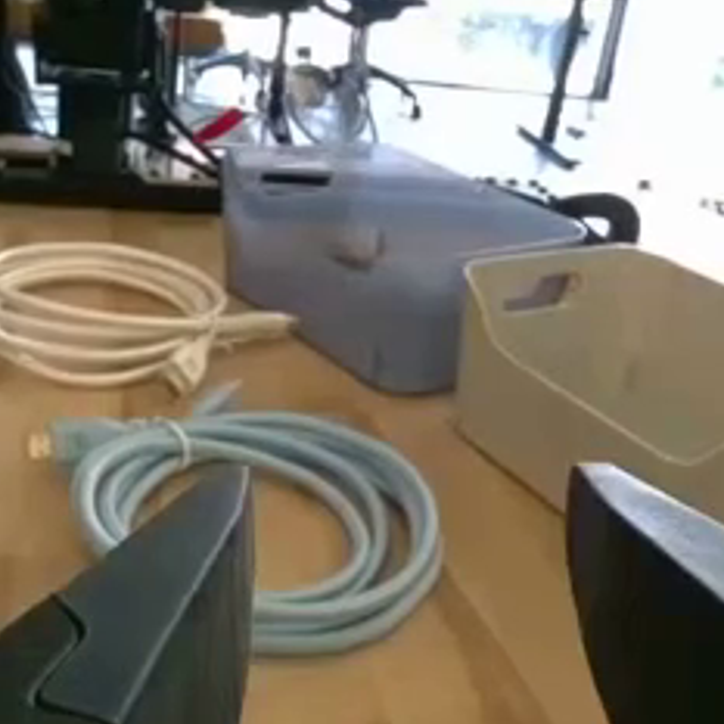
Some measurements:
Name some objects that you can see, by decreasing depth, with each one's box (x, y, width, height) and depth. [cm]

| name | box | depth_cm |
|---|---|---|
| gray plastic bin | [224, 146, 360, 249] | 60.9 |
| coiled light blue cable | [34, 388, 407, 268] | 40.1 |

